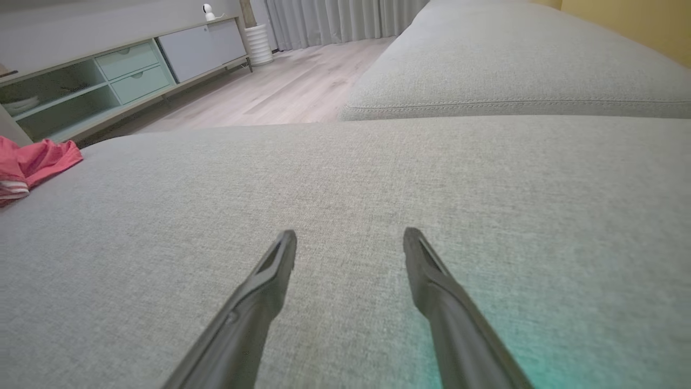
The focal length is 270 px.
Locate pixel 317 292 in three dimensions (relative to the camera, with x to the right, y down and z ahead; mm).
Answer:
(-12, 33, 115)

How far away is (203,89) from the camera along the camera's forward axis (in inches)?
94.74

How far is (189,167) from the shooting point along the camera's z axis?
243mm

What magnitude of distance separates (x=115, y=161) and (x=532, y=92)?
0.542 m

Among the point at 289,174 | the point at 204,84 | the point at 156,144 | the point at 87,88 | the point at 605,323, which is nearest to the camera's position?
the point at 605,323

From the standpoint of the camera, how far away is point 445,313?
7.1cm

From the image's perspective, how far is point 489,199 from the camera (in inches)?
5.57

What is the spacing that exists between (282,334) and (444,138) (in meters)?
0.184

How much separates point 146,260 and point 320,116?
134.8cm

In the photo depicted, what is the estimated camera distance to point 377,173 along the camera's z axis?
7.03 inches

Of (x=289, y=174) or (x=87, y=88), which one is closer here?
(x=289, y=174)

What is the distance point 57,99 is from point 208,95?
100.4 centimetres

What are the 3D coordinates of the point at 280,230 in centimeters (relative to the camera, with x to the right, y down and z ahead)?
(-3.6, 0.8, 14.8)

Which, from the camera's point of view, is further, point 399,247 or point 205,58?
point 205,58

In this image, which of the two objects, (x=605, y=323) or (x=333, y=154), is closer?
(x=605, y=323)

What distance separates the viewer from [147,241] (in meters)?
0.163

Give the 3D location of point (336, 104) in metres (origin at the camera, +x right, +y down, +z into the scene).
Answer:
(-0.053, -0.639, 1.511)

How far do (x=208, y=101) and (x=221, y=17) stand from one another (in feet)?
2.801

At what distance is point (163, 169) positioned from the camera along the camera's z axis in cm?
25.0

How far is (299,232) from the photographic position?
5.69 inches

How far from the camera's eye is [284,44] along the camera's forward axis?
136.24 inches

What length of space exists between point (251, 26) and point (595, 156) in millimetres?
3569

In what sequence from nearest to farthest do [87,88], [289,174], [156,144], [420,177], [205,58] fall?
[420,177] → [289,174] → [156,144] → [87,88] → [205,58]
